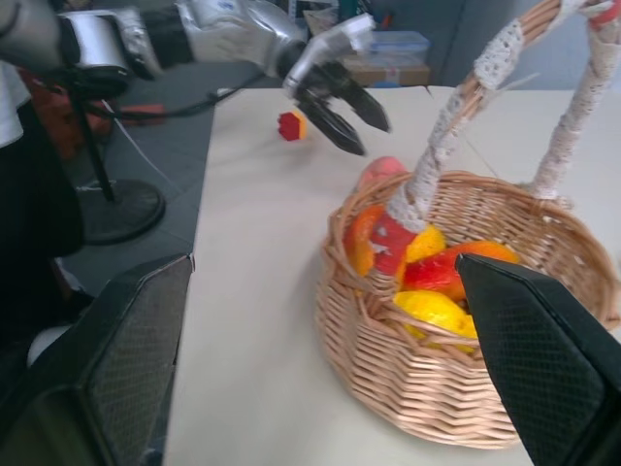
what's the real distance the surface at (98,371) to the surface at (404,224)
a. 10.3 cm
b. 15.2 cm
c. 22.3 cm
b.
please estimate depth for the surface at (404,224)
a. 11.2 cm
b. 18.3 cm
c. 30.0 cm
b.
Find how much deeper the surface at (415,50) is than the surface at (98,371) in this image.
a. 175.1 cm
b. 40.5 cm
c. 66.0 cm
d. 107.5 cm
d.
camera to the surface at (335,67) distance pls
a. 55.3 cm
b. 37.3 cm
b.
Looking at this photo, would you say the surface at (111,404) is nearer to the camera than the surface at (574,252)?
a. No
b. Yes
b.
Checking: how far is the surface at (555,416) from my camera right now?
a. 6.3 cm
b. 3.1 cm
a.
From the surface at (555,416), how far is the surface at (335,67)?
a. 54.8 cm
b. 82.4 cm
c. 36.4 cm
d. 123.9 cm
c.
